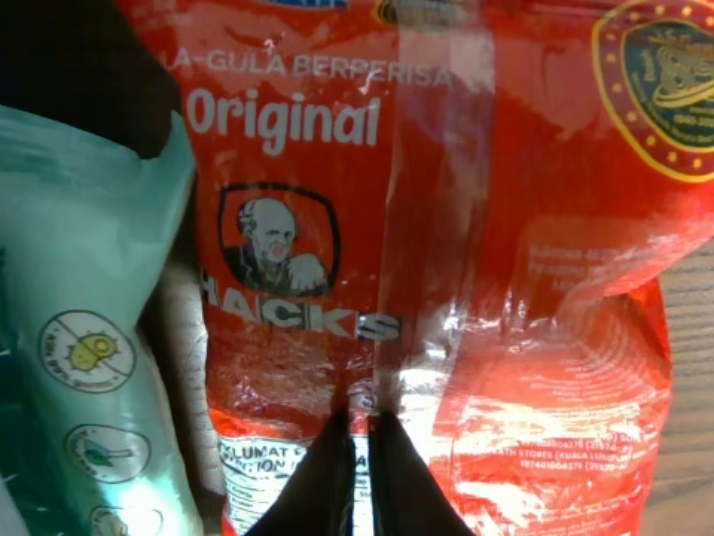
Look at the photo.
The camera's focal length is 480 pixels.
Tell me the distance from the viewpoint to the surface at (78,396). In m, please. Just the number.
0.069
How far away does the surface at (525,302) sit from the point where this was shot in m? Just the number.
0.073
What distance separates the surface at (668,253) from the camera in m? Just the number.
0.072
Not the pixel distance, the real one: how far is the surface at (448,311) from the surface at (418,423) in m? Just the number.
0.026
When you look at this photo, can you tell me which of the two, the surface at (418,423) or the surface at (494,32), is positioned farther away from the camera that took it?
surface at (418,423)
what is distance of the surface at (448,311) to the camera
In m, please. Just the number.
0.074
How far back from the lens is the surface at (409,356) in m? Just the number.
0.079
